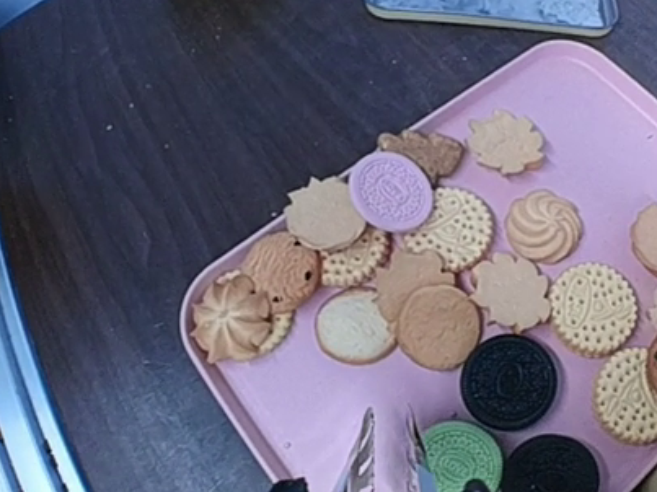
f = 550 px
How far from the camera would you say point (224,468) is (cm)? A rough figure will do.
Estimated at 26 cm.
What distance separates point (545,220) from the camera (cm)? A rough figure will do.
27 cm or so.
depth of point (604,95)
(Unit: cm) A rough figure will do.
It's 31 cm away.
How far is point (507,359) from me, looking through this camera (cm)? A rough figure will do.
It's about 25 cm away.
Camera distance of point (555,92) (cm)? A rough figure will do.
About 32 cm.
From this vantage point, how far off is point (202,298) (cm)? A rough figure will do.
Roughly 29 cm from the viewpoint.
